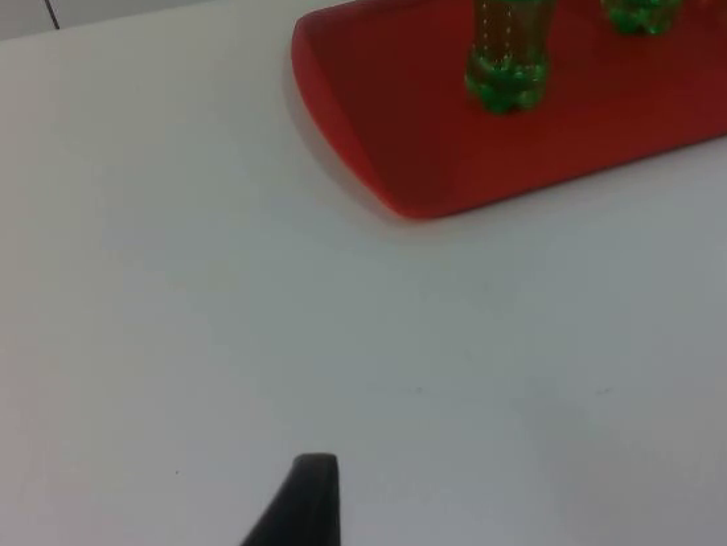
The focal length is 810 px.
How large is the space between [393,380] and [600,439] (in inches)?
4.60

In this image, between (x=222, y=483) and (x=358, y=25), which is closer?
(x=222, y=483)

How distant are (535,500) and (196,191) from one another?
312mm

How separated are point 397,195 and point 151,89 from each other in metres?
0.237

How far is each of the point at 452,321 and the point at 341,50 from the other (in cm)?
28.2

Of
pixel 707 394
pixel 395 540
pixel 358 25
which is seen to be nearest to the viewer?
pixel 395 540

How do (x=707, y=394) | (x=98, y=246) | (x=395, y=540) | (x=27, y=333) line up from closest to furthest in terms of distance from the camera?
(x=395, y=540) → (x=707, y=394) → (x=27, y=333) → (x=98, y=246)

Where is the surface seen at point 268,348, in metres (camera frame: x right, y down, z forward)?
(-0.056, 0.045, 0.482)

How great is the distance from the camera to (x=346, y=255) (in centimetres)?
52.8

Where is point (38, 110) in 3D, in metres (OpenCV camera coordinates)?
(-0.253, -0.127, 0.638)

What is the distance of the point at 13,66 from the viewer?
676 millimetres

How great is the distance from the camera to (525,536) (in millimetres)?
403

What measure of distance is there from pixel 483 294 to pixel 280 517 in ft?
1.368

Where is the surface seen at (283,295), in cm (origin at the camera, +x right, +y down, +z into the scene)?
(-5.0, 1.4, 50.8)

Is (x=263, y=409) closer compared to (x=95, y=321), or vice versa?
(x=263, y=409)

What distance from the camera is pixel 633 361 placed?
18.37 inches

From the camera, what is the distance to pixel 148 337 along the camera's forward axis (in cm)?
49.1

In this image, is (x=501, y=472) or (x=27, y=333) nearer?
(x=501, y=472)

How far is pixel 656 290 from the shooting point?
49.9 cm

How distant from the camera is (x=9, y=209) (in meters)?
0.568

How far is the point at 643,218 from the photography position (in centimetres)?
53.8

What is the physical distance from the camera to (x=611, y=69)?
63.6 cm

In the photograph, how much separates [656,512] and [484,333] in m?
0.135
